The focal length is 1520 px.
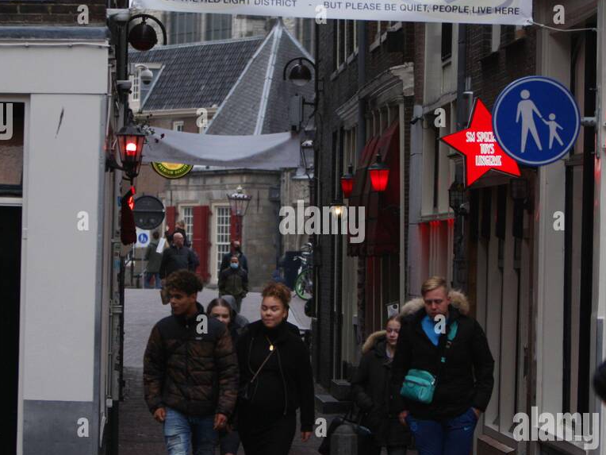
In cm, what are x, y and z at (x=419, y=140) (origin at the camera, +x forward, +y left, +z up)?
(2035, -157, 116)

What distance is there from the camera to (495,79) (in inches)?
617

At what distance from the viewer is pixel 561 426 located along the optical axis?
42.7ft

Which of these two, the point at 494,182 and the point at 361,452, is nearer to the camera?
the point at 361,452

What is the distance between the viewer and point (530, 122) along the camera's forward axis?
1161cm

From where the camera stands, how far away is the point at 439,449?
11238 mm

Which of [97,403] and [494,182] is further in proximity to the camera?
[494,182]

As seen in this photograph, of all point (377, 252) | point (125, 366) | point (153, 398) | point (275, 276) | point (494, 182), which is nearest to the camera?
point (153, 398)

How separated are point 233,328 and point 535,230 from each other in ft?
10.8

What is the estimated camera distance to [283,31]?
76.0 metres

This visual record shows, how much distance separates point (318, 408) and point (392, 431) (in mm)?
11335

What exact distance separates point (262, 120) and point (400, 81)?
5042 centimetres

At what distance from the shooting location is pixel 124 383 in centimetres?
2443

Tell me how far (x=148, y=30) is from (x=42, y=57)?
5.98m

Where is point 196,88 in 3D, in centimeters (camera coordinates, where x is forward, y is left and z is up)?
(7930, 555, 722)

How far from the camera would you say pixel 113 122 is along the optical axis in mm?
15057

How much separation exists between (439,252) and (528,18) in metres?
7.84

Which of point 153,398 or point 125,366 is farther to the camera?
point 125,366

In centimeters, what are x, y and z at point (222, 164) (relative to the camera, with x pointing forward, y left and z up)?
(2124, 112, 87)

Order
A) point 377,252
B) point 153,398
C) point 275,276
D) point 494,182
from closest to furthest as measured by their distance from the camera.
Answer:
point 153,398 → point 494,182 → point 377,252 → point 275,276

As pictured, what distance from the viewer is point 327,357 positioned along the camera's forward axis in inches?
1144

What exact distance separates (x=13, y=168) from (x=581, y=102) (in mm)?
4795

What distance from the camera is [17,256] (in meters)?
11.6
